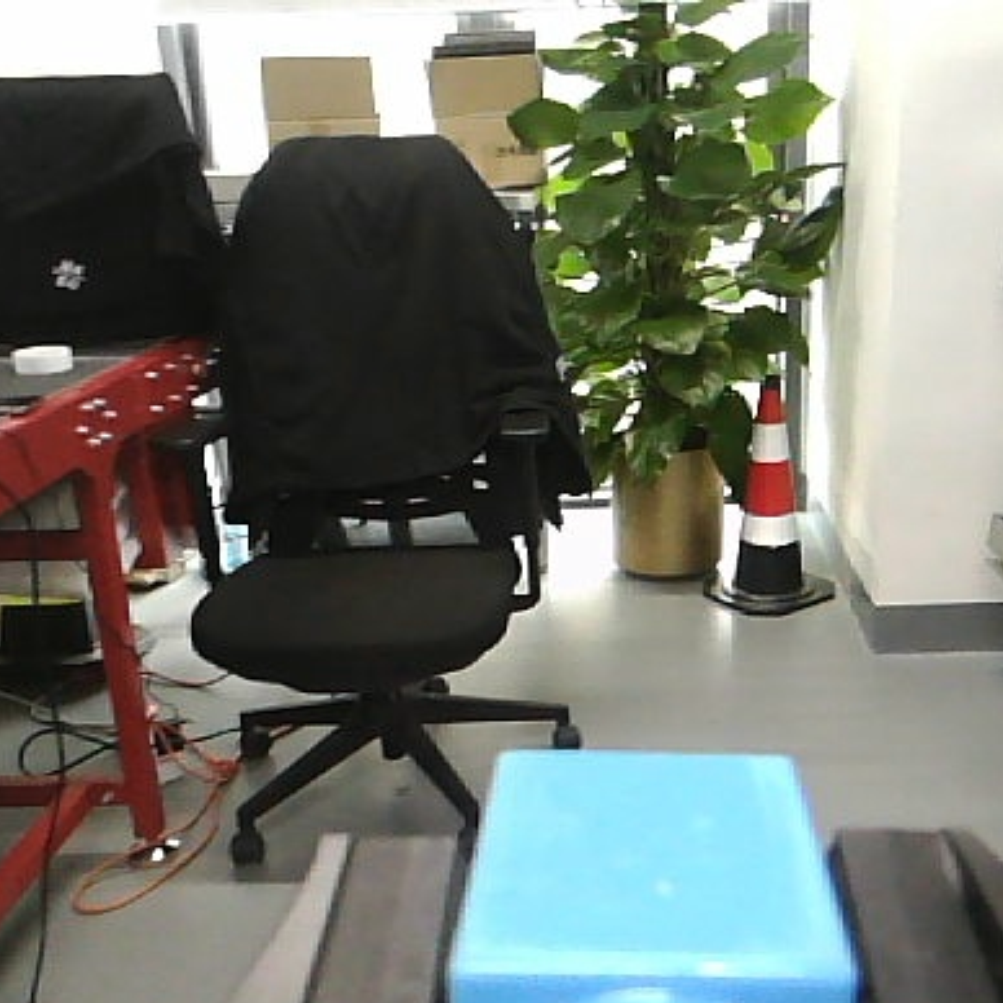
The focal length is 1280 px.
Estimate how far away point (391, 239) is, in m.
2.157
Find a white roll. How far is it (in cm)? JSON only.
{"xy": [40, 360], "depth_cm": 196.9}
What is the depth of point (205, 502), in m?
2.119
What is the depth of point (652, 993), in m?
0.085
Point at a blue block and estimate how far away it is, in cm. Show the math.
Location: (655, 981)
Edge pixels: (451, 996), (854, 996)
Apparent size = 854 − 451 = 403 px
Real size ≈ 2.7 cm
Depth = focal length × real size ÷ apparent size = 1280 × 2.7 ÷ 403 = 8.6 cm
